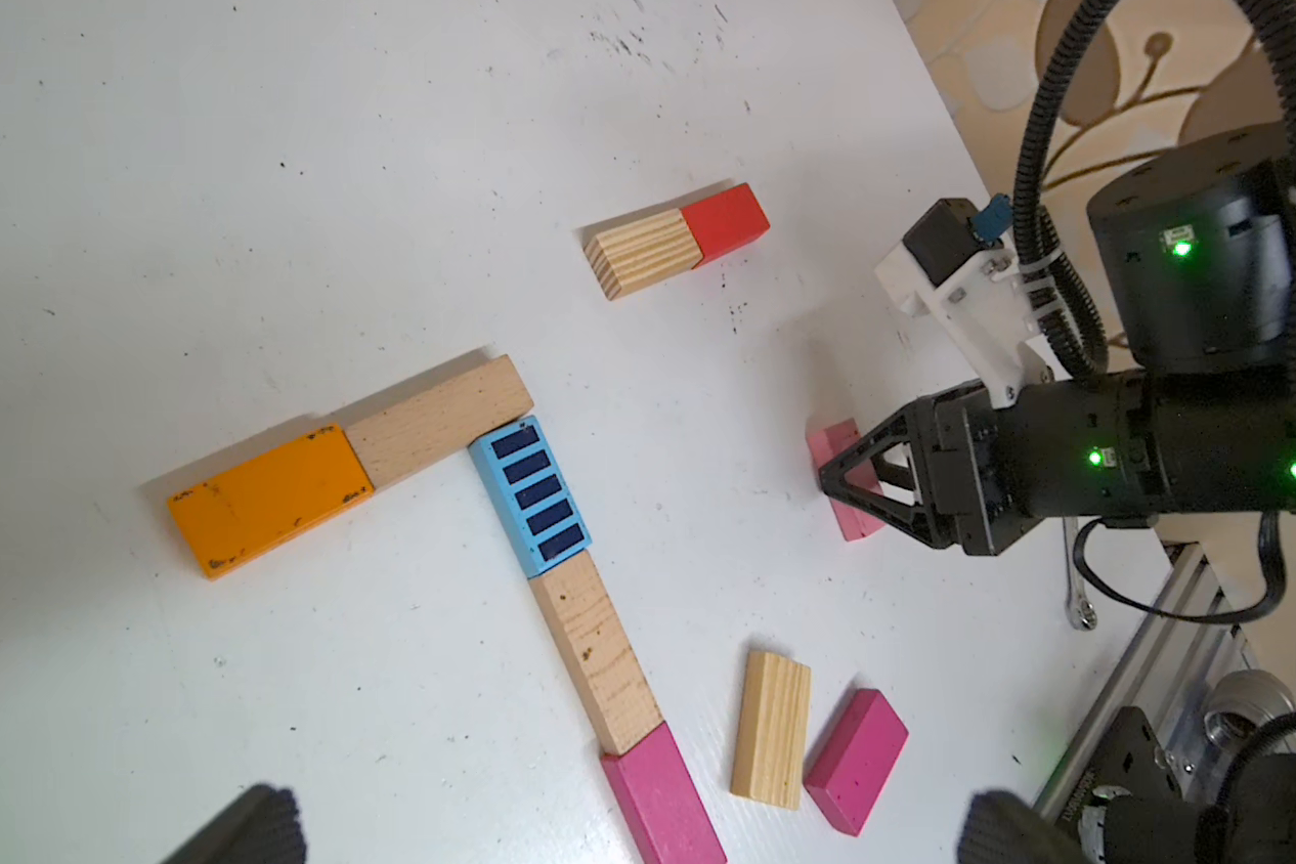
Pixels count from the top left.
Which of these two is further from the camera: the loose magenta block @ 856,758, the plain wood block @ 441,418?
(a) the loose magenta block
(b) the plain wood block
a
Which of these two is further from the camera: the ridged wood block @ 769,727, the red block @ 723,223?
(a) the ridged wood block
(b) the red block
b
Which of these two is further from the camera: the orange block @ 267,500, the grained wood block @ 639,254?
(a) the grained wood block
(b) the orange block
a
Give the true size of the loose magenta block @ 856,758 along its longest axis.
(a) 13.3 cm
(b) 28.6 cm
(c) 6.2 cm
c
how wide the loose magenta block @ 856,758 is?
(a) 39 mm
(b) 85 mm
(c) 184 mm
a
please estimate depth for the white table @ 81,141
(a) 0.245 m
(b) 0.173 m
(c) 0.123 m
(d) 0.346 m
a
